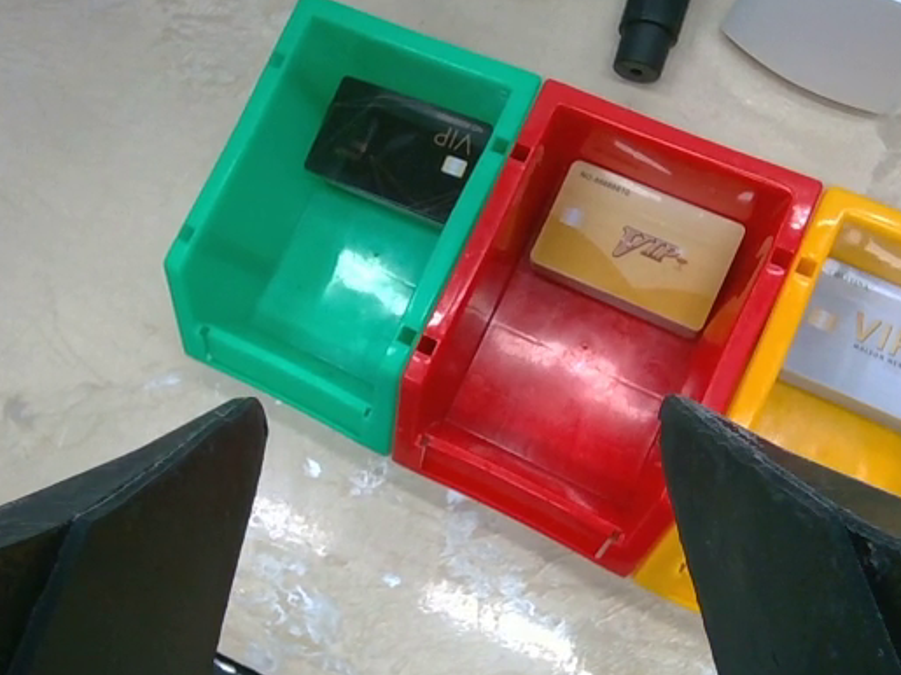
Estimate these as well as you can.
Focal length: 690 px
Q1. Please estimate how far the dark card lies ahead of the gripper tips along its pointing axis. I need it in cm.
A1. 20.8

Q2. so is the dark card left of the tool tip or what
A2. yes

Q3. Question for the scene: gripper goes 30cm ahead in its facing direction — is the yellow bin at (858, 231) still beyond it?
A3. no

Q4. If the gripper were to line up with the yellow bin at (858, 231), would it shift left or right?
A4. right

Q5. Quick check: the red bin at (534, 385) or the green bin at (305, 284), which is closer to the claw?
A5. red bin

